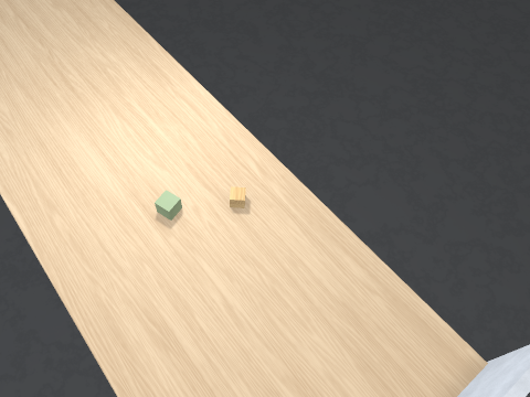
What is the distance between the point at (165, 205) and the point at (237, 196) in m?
0.177 m.
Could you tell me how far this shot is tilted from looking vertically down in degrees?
32 degrees.
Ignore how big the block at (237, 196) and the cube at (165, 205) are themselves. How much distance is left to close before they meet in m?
0.118 m.
